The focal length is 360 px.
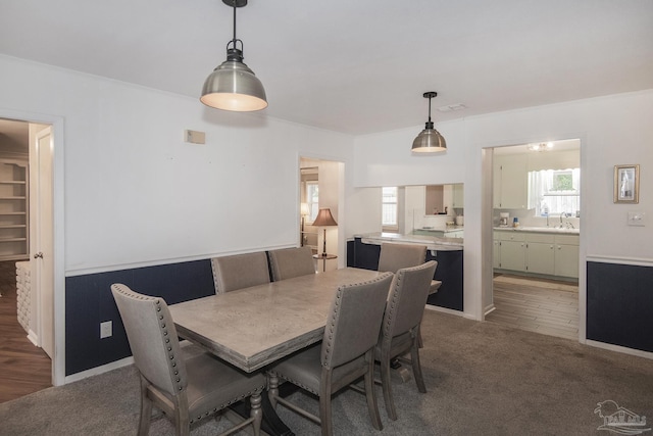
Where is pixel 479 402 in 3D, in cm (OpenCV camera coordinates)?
(105, 128, 252)

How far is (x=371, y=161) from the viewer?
5.28 metres

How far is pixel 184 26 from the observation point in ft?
6.82

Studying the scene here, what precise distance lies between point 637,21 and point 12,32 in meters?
3.57

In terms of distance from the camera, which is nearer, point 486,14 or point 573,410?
point 486,14

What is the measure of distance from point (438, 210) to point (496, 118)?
361cm

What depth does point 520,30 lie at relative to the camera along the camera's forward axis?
6.93 ft

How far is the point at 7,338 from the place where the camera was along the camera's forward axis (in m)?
3.67

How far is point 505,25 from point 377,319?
5.96ft

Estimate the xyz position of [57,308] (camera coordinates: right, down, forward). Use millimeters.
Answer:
(-2051, 693, 2783)

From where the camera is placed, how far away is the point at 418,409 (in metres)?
2.44

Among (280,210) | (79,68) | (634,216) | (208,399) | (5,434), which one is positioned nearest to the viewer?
(208,399)

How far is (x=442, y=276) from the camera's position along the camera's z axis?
4.57 m

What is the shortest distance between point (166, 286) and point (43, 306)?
1.09 m

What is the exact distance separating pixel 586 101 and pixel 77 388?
503 centimetres

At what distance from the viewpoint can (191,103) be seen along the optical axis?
350cm

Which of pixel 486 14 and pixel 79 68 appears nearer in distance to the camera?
pixel 486 14

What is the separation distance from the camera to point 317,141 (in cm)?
483

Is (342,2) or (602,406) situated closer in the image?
(342,2)

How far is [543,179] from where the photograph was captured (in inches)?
285

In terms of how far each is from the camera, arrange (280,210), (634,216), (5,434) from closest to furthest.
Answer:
1. (5,434)
2. (634,216)
3. (280,210)

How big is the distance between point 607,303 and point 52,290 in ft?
16.0

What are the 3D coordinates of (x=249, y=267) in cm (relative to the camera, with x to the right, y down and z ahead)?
(-64, 40, 301)
